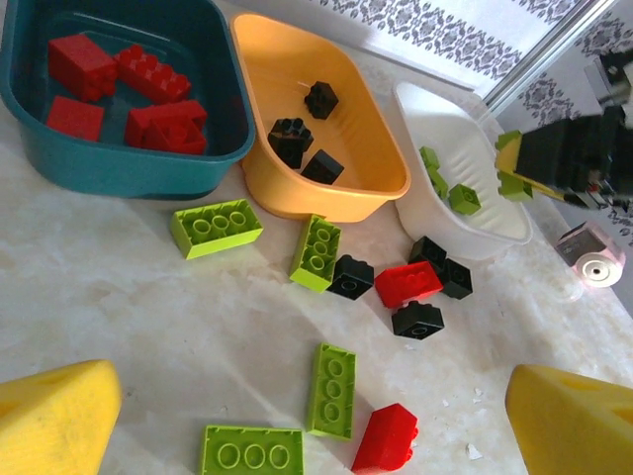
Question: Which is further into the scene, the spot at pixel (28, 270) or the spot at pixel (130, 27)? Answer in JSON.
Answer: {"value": "spot at pixel (130, 27)"}

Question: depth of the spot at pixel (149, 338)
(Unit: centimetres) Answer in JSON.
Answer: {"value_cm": 25.0}

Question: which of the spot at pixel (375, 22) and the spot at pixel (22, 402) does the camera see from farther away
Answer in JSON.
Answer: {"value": "spot at pixel (375, 22)"}

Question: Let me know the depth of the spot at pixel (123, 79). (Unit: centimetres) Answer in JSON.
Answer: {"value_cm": 35.5}

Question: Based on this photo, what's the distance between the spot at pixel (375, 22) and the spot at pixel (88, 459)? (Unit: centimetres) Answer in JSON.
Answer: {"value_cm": 72.8}

